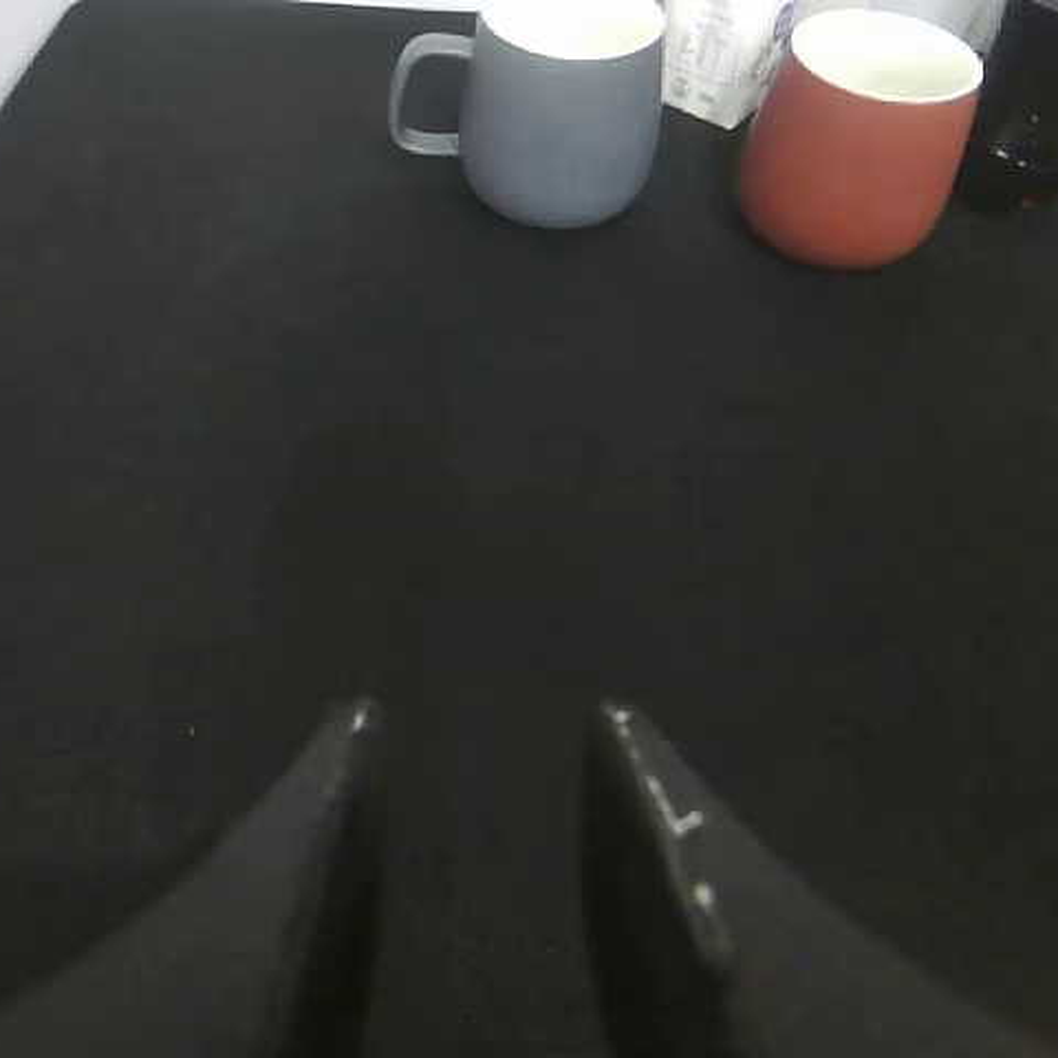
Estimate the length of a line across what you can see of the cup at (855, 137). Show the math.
True size ≈ 8.3 cm
Edge pixels: (764, 107), (954, 171)
Size in pixels = sqrt((954 - 764)^2 + (171 - 107)^2) = 200 px
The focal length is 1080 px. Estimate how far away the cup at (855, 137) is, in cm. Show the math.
Depth = focal length * true size / size in pixels = 1080 * 8.3 / 200 = 44.8 cm
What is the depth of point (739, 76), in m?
0.54
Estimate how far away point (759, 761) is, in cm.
31.5
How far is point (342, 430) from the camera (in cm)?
39.5
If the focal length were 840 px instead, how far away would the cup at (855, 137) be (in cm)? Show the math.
Depth = focal length * true size / size in pixels = 840 * 8.3 / 200 = 34.9 cm
